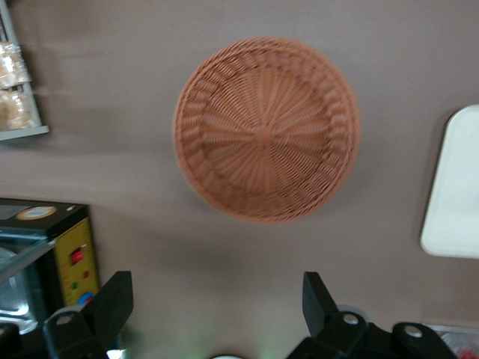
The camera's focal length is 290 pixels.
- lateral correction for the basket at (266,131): Right.
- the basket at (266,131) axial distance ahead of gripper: 35.3 centimetres.
